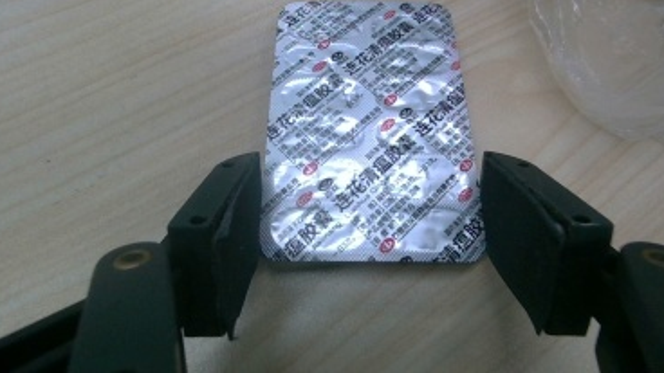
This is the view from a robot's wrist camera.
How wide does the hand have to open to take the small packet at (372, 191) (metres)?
Approximately 0.05 metres.
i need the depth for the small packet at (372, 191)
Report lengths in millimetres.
Approximately 91 millimetres.
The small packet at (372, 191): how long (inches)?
Approximately 3 inches.
